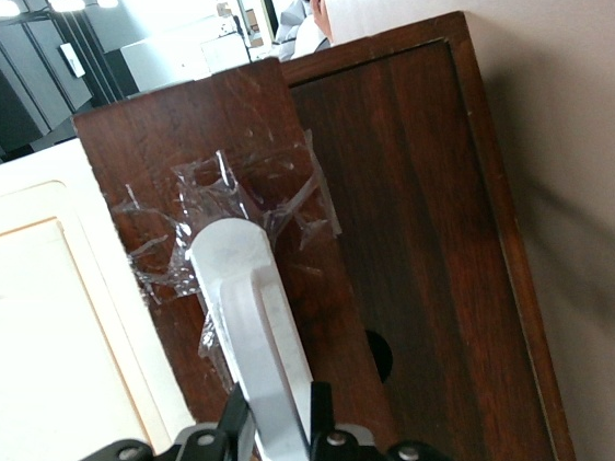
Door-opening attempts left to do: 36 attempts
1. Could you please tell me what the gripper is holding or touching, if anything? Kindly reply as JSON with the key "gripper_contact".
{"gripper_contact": "handle"}
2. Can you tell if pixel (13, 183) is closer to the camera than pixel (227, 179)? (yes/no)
no
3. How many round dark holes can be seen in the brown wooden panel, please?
Just one hole.
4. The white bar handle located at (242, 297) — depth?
Its depth is about 5.7 inches.
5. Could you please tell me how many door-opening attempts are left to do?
There are 36 attempts left to do.
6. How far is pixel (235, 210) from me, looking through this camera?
I'd say 6.7 inches.
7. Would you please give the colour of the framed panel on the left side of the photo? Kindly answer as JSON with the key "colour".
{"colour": "cream"}
